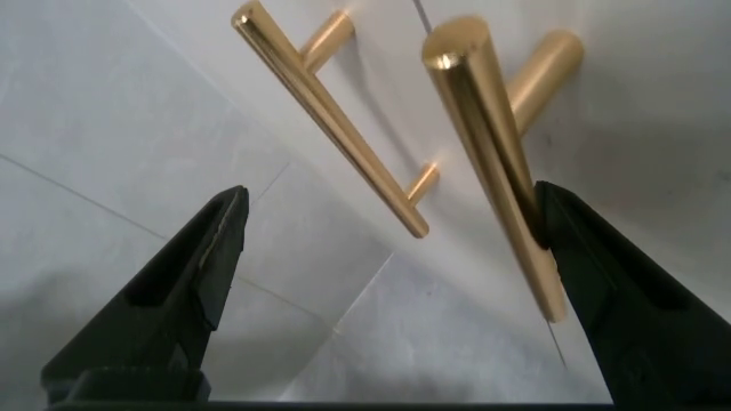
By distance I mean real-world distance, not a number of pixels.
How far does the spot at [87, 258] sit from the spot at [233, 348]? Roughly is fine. about 31cm
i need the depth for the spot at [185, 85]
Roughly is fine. about 46cm
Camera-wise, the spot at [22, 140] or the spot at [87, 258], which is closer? the spot at [22, 140]
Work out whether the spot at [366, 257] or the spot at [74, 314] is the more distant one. the spot at [366, 257]
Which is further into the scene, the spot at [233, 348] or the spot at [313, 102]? the spot at [233, 348]
